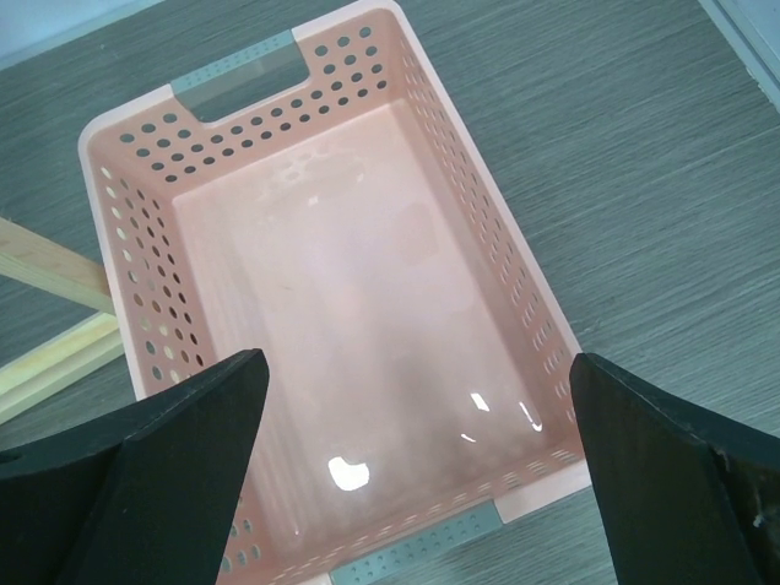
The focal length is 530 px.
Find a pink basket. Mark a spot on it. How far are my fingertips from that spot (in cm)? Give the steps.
Where the fingertips would meet: pixel (414, 365), depth ~ 14.9 cm
Pink basket: pixel (310, 236), depth ~ 36.9 cm
Forward = object depth - fingertip depth = 36.9 - 14.9 = 22.0 cm
Right of the fingertips ~ -7.6 cm
Down from the fingertips ~ -6.3 cm
Straight-line distance = sqrt(forward**2 + right**2 + down**2) = sqrt(22.0**2 + (-7.6)**2 + (-6.3)**2) = 24.1 cm
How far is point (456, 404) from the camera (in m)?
0.327
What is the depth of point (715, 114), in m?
0.362
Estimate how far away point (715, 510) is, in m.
0.077
